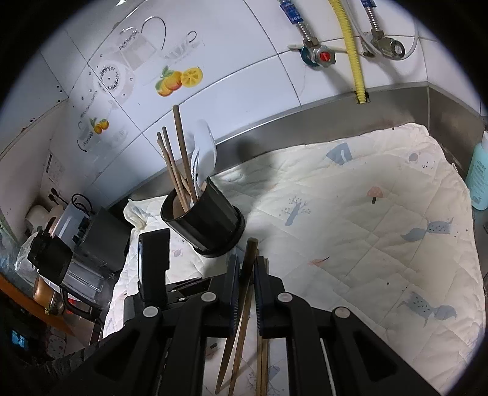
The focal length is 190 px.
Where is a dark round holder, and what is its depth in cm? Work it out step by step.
Location: (214, 224)
Edge pixels: (183, 237), (225, 196)
Apparent size = sqrt((225 - 183)^2 + (237 - 196)^2) = 59 px
Physical size ≈ 9.5 cm
Distance from the camera = focal length * physical size / apparent size = 190 * 9.5 / 59 = 30.6 cm
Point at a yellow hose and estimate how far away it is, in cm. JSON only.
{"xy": [360, 94], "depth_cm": 24.2}
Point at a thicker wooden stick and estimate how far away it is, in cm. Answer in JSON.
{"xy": [177, 116], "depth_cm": 18.1}
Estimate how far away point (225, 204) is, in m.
0.306
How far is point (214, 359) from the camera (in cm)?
19.9
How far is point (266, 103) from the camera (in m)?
0.306
